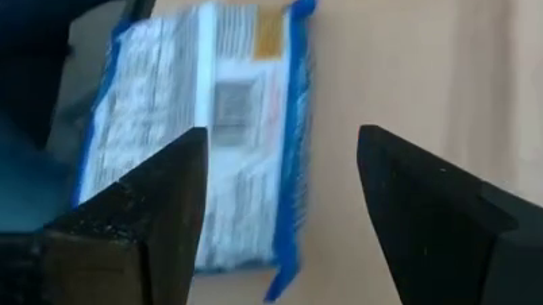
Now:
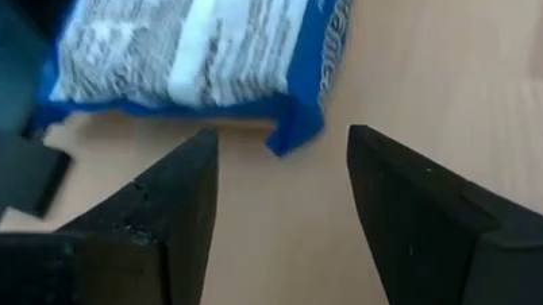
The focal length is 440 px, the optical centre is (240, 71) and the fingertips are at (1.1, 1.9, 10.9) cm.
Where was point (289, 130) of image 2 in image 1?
[280, 280]
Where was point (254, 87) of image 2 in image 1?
[248, 258]
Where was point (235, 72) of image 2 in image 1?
[233, 247]
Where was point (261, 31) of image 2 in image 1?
[248, 208]
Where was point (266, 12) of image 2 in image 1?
[250, 191]
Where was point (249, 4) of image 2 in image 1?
[234, 182]
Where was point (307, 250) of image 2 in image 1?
out of view
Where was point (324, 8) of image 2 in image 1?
[292, 179]
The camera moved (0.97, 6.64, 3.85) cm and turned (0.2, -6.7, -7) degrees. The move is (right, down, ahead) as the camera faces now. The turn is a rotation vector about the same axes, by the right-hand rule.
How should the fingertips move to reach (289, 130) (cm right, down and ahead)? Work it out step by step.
In image 1: (280, 280)
Lens distortion: small
Corrected for the turn = (280, 280) rotated by (-0.2, 6.7, 7) degrees = (306, 291)
Parallax in y = 291 − 130 = 161 px
Pixels from centre = 291 − 71 = 220 px
Depth = (focal length × move down − pixels from centre × move ahead) / parallax = (440 × 6.64 − 220 × 3.85) / 161 = (2921.6 − 847) / 161 = 2074.6 / 161 = 12.9 cm
Right of the camera = (x − centre x) × depth / focal length = (289 − 240) × 12.9 / 440 = 1.4 cm
Down from the camera = (y − centre y) × depth / focal length = (130 − 71) × 12.9 / 440 = 1.7 cm
From the fingertips = (right, down, depth) − fingertips = (1.4, 1.7, 12.9) − (1.1, 1.9, 10.9) = (0.3, -0.2, 2.0) cm
Between the fingers? no
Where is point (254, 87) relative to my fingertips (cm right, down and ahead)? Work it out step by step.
In image 1: (248, 258)
Lens distortion: small
Corrected for the turn = (248, 258) rotated by (-0.2, 6.7, 7) degrees = (276, 264)
Parallax in y = 264 − 87 = 177 px
Pixels from centre = 264 − 71 = 193 px
Depth = (focal length × move down − pixels from centre × move ahead) / parallax = (440 × 6.64 − 193 × 3.85) / 177 = (2921.6 − 743.05) / 177 = 2178.55 / 177 = 12.3 cm
Right of the camera = (x − centre x) × depth / focal length = (254 − 240) × 12.3 / 440 = 0.4 cm
Down from the camera = (y − centre y) × depth / focal length = (87 − 71) × 12.3 / 440 = 0.4 cm
From the fingertips = (right, down, depth) − fingertips = (0.4, 0.4, 12.3) − (1.1, 1.9, 10.9) = (-0.7, -1.5, 1.4) cm
Between the fingers? no
